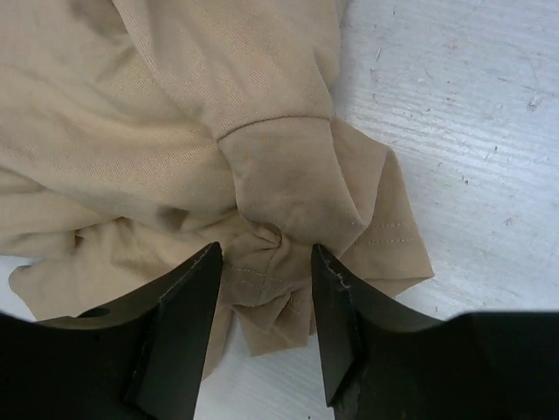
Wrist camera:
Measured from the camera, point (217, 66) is 114 mm away.
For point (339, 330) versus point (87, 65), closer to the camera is point (339, 330).
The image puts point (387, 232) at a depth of 151 mm.
